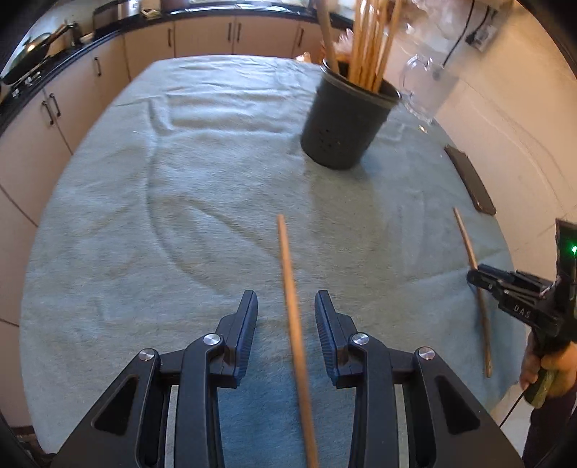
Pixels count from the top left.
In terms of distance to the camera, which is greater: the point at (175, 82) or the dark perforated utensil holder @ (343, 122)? The point at (175, 82).
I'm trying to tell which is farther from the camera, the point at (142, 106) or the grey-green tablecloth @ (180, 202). The point at (142, 106).
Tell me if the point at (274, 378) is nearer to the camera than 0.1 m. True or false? False.
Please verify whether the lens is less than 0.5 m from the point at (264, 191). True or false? True.
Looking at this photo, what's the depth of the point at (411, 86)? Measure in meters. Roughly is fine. Approximately 0.37 m.
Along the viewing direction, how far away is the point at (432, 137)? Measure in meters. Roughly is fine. Approximately 0.36 m.
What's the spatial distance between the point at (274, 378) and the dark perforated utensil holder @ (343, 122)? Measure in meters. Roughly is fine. Approximately 0.21 m.
